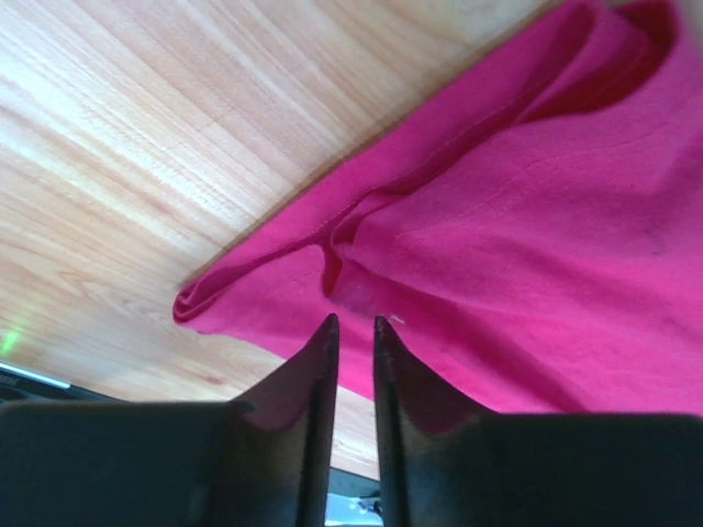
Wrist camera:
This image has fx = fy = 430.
<question>At what distance from the camera does the spot at pixel (215, 169) appear?
[a] 14 cm
[b] 29 cm
[c] 59 cm
[d] 7 cm</question>
<answer>[a] 14 cm</answer>
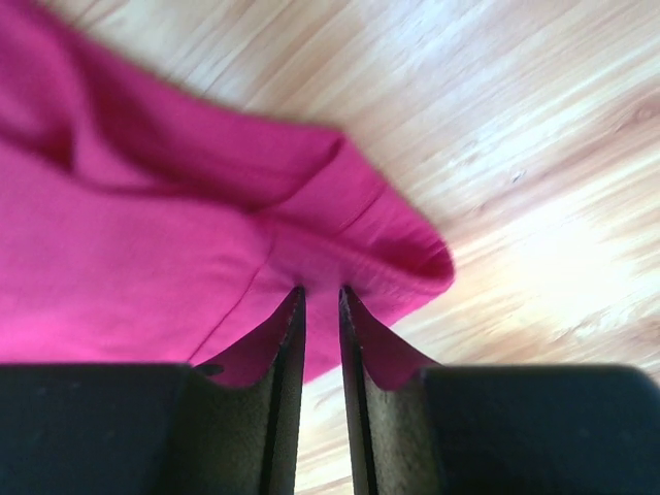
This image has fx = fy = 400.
<question>At what distance from the camera does the spot at pixel (520, 210) appear?
[a] 7 cm
[b] 10 cm
[c] 15 cm</question>
<answer>[c] 15 cm</answer>
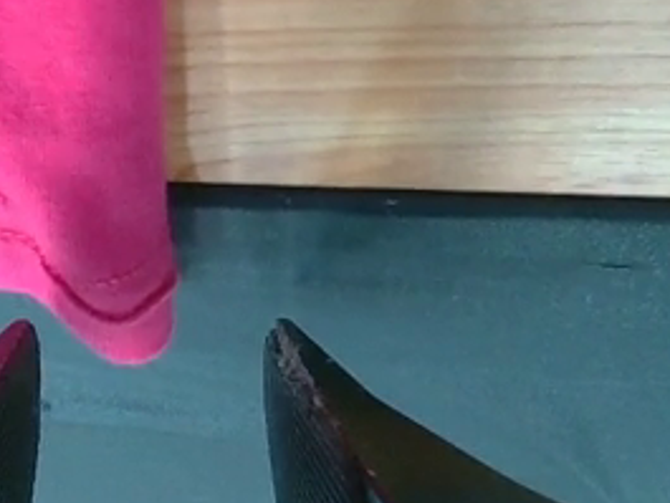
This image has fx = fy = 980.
<question>At what distance from the camera does the spot at pixel (233, 408) appear?
[a] 18 cm
[b] 26 cm</question>
<answer>[a] 18 cm</answer>
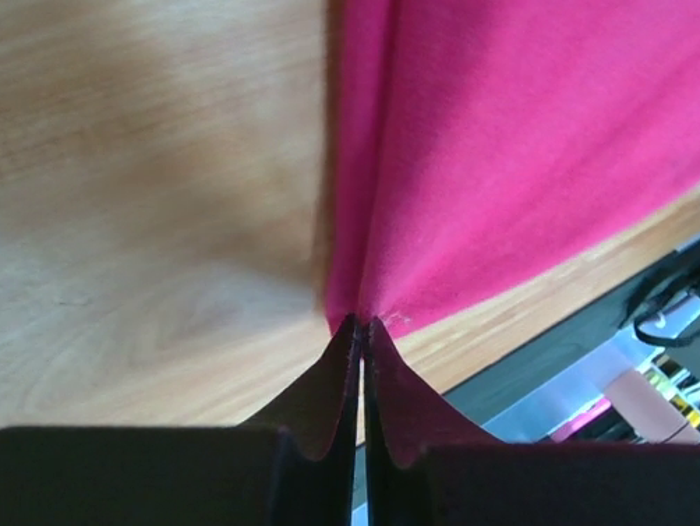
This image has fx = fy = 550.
<question>At what distance from the camera does the spot at pixel (490, 9) appear?
[a] 10 cm
[b] 19 cm</question>
<answer>[a] 10 cm</answer>
